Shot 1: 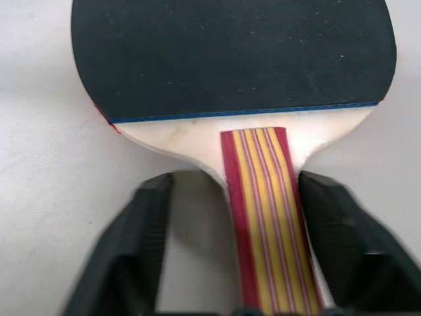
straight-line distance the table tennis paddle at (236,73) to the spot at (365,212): 68 mm.
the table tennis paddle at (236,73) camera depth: 105 mm.
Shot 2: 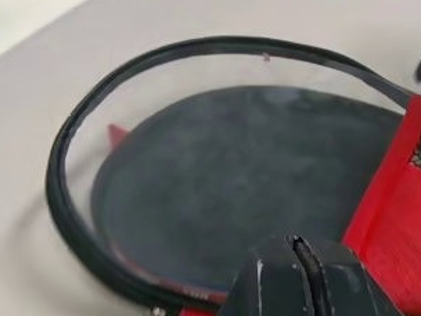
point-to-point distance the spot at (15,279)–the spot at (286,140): 150 mm.
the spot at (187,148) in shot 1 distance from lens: 98 mm.
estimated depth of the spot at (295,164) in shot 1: 99 mm.
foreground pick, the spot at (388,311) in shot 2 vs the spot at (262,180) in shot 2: The spot at (388,311) in shot 2.
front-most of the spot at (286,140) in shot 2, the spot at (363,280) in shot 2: The spot at (363,280) in shot 2.
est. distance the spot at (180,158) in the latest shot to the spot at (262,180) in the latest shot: 47 mm.
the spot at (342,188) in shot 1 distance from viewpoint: 79 mm.
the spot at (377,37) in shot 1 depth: 115 mm.
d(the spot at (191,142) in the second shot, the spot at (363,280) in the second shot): 224 mm.
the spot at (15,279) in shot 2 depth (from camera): 260 mm.
